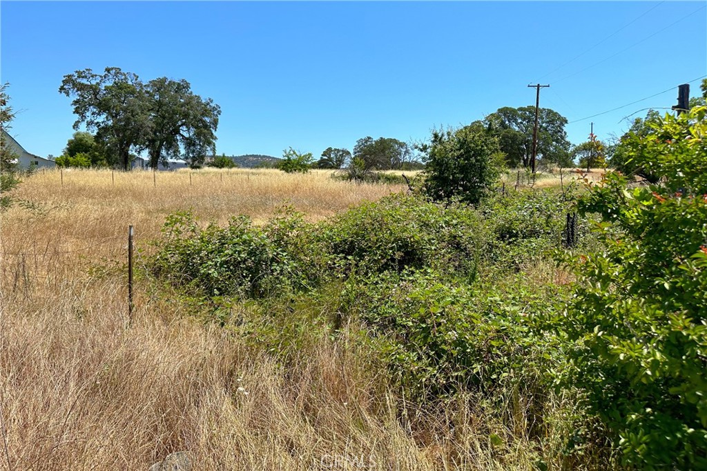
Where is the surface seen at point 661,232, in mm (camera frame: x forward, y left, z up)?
(1716, -1353, 12)

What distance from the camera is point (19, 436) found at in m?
1.85

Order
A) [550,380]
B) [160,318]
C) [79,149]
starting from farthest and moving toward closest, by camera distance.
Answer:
[79,149] > [160,318] > [550,380]

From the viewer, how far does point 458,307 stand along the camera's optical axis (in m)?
3.00

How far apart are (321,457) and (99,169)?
29.1 metres

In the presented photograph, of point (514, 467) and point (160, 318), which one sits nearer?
point (514, 467)

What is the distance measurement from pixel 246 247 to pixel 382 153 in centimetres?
4222

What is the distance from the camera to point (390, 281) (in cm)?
412

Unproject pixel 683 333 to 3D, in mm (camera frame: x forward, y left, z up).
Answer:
(1231, -1043, -309)

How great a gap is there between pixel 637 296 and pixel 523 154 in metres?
66.0

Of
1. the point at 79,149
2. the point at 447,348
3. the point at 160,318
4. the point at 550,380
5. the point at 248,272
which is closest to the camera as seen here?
the point at 550,380

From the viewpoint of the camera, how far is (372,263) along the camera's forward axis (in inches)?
197

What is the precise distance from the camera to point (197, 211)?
38.2ft

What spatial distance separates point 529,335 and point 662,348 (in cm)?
135

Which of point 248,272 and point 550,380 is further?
point 248,272

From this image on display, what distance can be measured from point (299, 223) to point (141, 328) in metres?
2.70

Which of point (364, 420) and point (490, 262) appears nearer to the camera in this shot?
point (364, 420)

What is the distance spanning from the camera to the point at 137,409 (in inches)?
88.4

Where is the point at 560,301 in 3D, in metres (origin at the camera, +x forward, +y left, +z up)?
(2.81, -1.49, -0.48)

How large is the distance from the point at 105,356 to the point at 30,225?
5.40m

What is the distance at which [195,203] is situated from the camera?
12766 millimetres

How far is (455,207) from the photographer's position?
7.65 metres

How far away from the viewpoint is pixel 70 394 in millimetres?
2156
